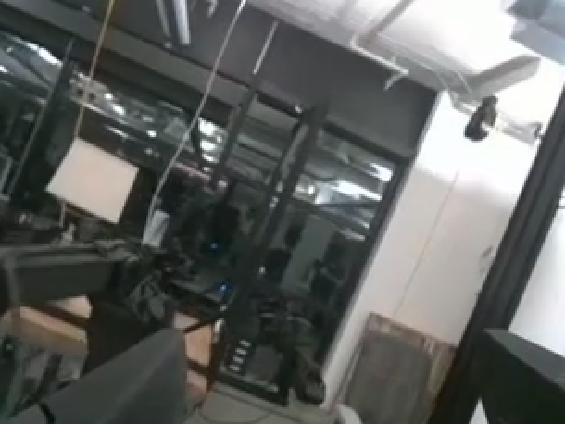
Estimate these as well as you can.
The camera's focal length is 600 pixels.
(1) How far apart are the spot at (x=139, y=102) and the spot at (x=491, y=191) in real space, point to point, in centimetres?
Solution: 279.2 centimetres
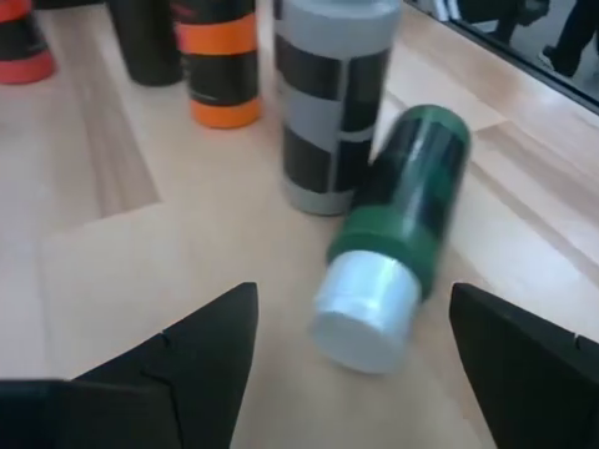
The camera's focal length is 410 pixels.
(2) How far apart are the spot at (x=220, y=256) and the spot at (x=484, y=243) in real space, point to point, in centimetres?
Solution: 9.8 centimetres
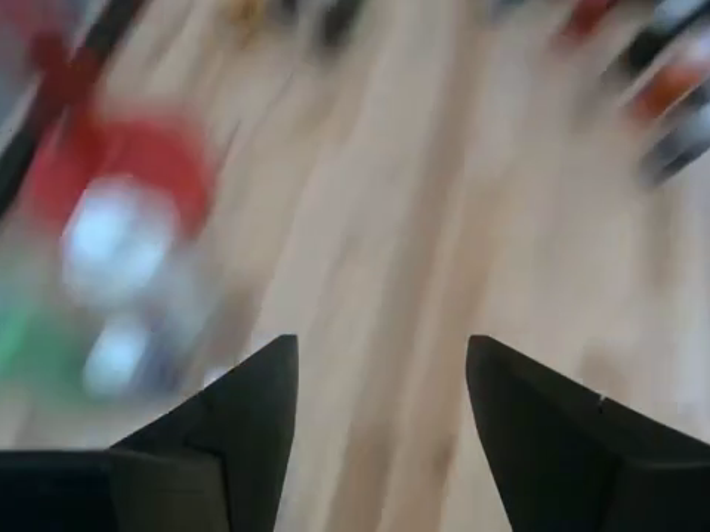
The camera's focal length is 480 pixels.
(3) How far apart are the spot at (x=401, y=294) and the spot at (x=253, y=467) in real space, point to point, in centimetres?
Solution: 33.6 centimetres
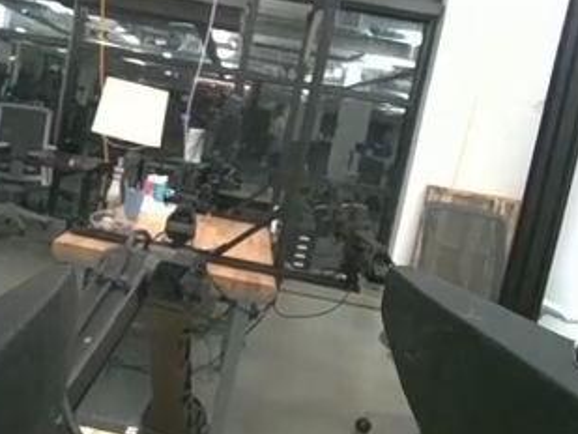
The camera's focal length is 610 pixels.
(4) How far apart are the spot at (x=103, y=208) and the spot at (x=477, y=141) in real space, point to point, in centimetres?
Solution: 311.1 centimetres
